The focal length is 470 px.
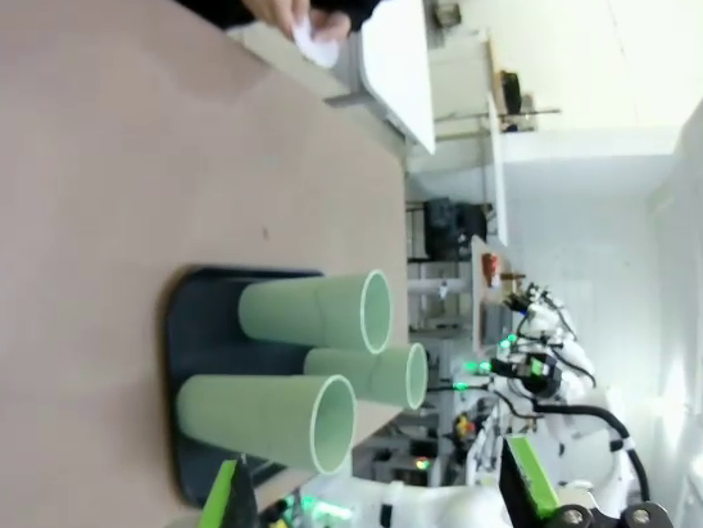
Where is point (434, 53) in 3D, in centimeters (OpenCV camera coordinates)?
(79.4, -202.4, 414.6)

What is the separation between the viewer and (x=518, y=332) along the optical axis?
2.27 m

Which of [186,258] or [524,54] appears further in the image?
[524,54]

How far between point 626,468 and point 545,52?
4.94 m

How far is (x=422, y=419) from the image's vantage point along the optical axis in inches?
97.59

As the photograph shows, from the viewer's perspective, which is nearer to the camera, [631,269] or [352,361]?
[352,361]

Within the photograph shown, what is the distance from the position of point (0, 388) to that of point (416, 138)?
1.22m

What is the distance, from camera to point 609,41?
13.819ft

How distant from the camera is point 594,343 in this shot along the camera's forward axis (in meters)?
4.67

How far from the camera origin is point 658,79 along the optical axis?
3896mm

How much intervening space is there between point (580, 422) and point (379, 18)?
3.506ft

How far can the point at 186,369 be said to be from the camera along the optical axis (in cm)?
44.1

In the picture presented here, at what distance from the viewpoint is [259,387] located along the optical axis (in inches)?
15.60

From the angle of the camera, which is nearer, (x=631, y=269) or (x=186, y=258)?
(x=186, y=258)

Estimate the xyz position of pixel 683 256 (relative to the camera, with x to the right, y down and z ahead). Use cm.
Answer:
(322.6, -11.5, 375.2)

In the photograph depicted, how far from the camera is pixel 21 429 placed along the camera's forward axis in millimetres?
270

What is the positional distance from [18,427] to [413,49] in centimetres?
139.4

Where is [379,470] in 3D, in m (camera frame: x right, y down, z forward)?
(0.186, 1.363, 2.888)

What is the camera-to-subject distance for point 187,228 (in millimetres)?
459

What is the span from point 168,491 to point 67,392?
157mm

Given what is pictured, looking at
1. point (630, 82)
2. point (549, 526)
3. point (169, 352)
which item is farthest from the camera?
point (630, 82)

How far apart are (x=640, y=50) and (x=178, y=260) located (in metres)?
5.39

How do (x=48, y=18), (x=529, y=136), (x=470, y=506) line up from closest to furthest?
1. (x=48, y=18)
2. (x=470, y=506)
3. (x=529, y=136)
